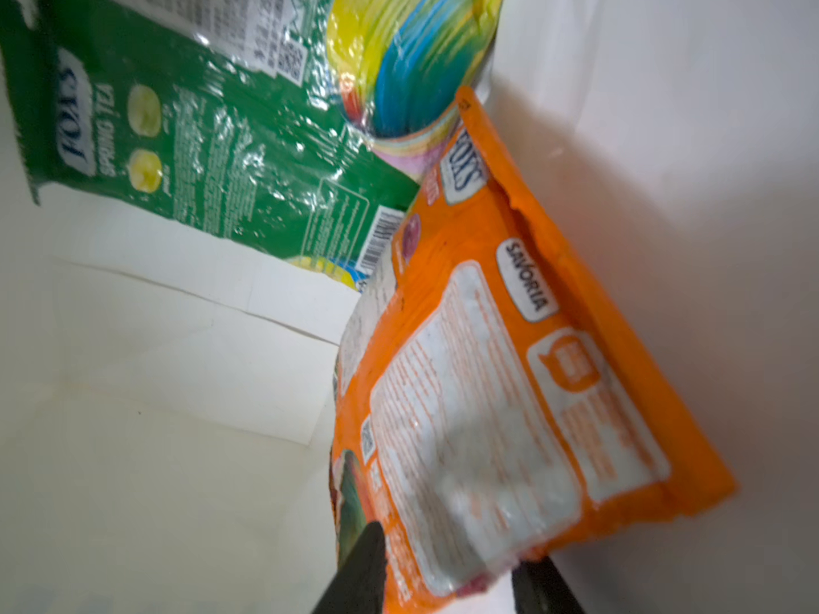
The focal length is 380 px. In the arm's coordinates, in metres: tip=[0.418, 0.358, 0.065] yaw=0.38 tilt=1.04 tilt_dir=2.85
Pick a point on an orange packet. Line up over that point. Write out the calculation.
Orange packet: at (516, 366)
Where the gripper would land: (444, 544)
Offset right in the picture ≈ 0.023 m
Offset up in the picture ≈ 0.040 m
Picture right, in the arm's axes = (cos(yaw), sin(yaw)) = (cos(0.38), sin(0.38)) = (0.929, 0.371)
Picture up, in the arm's axes = (-sin(yaw), cos(yaw)) = (-0.371, 0.929)
Move = offset right × picture right + offset up × picture up = 0.023 × (0.929, 0.371) + 0.040 × (-0.371, 0.929) = (0.007, 0.046) m
Goal = tip + move = (0.418, 0.358) + (0.007, 0.046) = (0.425, 0.404) m
Distance to move = √(0.007² + 0.046²) = 0.047 m
Lined up already (within 0.02 m)? 0.047 ≥ 0.02, so no
